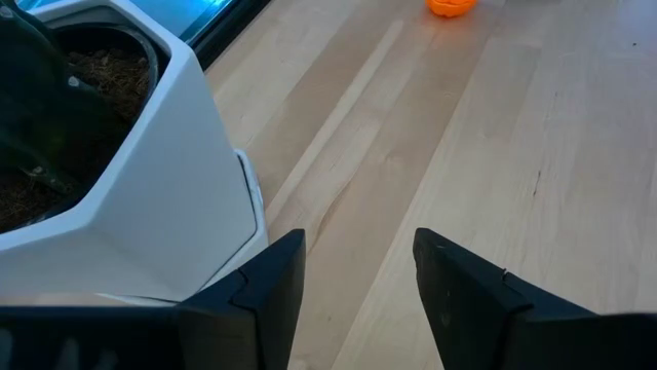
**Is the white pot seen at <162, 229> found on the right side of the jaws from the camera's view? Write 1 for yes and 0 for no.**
0

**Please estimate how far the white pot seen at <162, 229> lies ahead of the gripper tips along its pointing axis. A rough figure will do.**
3 centimetres.

